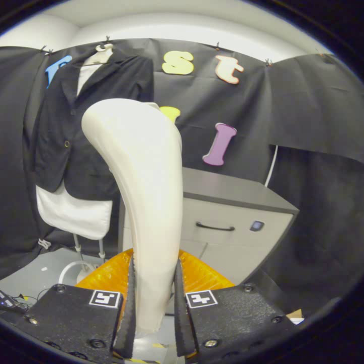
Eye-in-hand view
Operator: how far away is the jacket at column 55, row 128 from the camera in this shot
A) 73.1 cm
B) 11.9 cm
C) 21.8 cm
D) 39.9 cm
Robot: D)
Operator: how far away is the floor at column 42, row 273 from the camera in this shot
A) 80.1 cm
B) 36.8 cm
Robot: A)
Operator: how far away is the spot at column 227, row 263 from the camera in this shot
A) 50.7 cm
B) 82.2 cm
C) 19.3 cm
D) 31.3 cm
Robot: A)
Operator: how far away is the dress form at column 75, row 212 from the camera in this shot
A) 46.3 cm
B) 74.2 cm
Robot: A)
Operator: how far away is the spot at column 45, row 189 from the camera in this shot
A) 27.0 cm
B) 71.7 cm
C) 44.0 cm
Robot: C)
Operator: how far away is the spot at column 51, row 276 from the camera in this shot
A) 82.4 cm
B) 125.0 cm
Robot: A)
